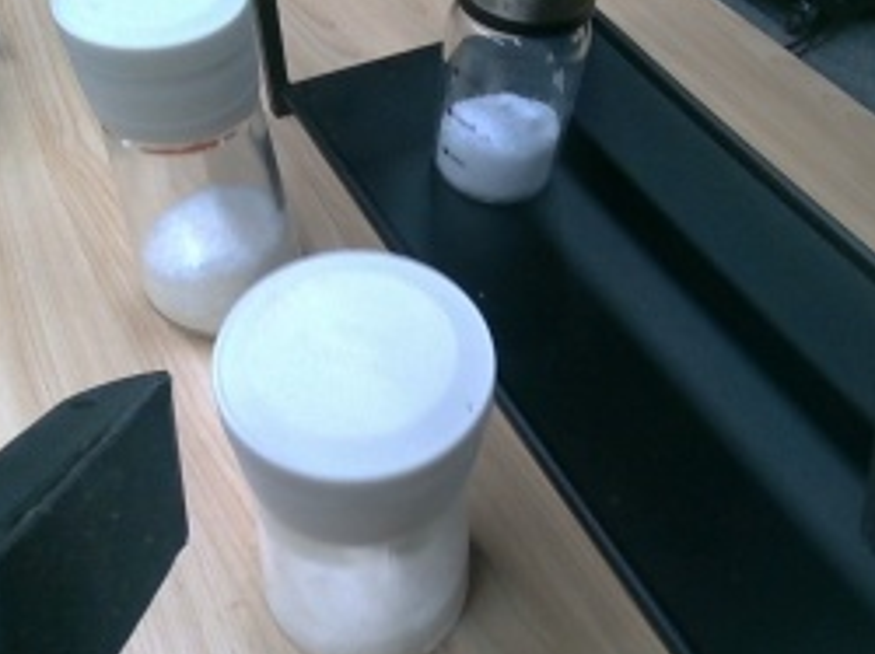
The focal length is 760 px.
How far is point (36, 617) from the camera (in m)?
0.064
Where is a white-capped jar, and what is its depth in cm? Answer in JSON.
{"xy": [152, 5], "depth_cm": 22.0}
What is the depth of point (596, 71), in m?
0.434
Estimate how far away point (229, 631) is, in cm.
25.3
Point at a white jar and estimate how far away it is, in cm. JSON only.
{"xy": [351, 372], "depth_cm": 15.1}
